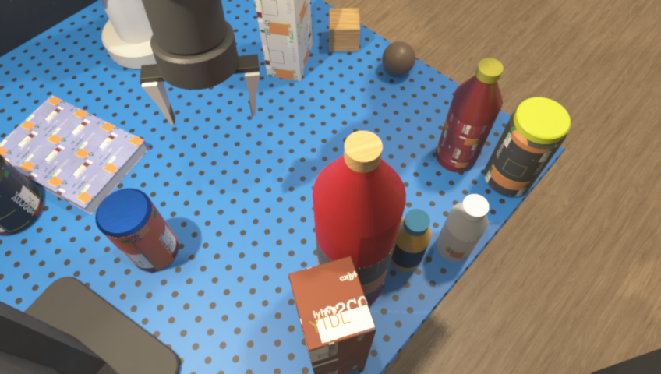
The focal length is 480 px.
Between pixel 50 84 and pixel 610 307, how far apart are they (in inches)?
54.84

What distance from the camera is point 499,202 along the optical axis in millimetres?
703

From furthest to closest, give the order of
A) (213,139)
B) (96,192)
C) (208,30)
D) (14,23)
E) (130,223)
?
(14,23) > (213,139) > (96,192) > (130,223) > (208,30)

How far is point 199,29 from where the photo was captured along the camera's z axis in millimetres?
385

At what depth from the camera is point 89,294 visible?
0.628m

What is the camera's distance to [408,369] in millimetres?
1187

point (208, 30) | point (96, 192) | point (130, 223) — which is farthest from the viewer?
point (96, 192)

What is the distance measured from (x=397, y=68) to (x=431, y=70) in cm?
7.8

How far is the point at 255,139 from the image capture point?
30.08 inches

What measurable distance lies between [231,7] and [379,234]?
67.3cm

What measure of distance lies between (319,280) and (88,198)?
16.58 inches

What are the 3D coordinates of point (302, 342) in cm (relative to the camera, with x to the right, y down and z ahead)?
(-3.6, 19.7, 60.5)

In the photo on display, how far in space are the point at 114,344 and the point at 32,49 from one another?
1.939 ft

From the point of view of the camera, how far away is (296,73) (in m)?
0.810

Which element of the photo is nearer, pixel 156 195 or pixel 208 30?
pixel 208 30

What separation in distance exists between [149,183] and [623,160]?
1420mm

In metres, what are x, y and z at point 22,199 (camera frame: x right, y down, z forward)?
(-0.423, 0.017, 0.654)

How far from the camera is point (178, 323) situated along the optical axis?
0.618 m

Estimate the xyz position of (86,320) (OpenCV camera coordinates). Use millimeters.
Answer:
(-312, 171, 611)

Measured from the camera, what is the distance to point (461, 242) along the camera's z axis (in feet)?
1.972

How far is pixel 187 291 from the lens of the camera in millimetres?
639

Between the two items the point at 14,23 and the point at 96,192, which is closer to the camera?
the point at 96,192
